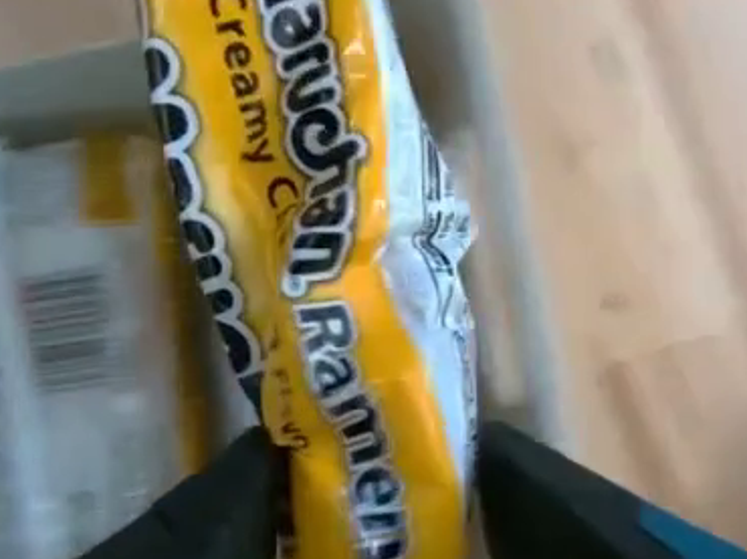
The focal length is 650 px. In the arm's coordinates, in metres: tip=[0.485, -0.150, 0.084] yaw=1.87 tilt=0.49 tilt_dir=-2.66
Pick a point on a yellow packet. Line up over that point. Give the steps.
Yellow packet: pixel (324, 218)
Where the gripper would land: (387, 448)
Offset right in the image ≈ -0.009 m
Offset up in the image ≈ 0.033 m
Image right, in the arm's axes = (cos(yaw), sin(yaw)) = (cos(1.87), sin(1.87)) = (-0.295, 0.956)
Image up, in the arm's axes = (-sin(yaw), cos(yaw)) = (-0.956, -0.295)
Move = offset right × image right + offset up × image up = -0.009 × (-0.295, 0.956) + 0.033 × (-0.956, -0.295) = (-0.029, -0.018) m
New position = tip + move = (0.485, -0.150) + (-0.029, -0.018) = (0.456, -0.168) m
Length of the move = √((-0.029)² + (-0.018)²) = 0.034 m
Already lined up (within 0.02 m)? 0.034 ≥ 0.02, so no
